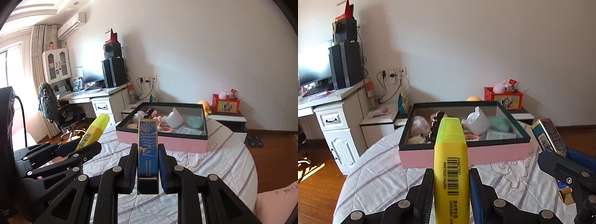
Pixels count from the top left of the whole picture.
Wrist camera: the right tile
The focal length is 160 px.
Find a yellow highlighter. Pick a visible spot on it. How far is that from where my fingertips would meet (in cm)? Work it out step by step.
Where the fingertips would meet: pixel (449, 173), depth ~ 13.1 cm
Yellow highlighter: pixel (451, 189), depth ~ 10.2 cm
Forward = object depth - fingertip depth = 10.2 - 13.1 = -2.9 cm
Right of the fingertips ~ 0.1 cm
Down from the fingertips ~ 0.4 cm
Distance = sqrt(forward**2 + right**2 + down**2) = sqrt((-2.9)**2 + 0.1**2 + 0.4**2) = 2.9 cm
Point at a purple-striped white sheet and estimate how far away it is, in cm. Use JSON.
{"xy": [391, 182], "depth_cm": 28.8}
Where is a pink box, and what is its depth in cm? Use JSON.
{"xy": [479, 155], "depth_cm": 32.5}
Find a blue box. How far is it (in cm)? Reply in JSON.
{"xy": [548, 135], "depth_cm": 11.7}
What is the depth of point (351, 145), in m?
1.069
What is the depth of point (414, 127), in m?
0.399
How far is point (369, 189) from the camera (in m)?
0.267
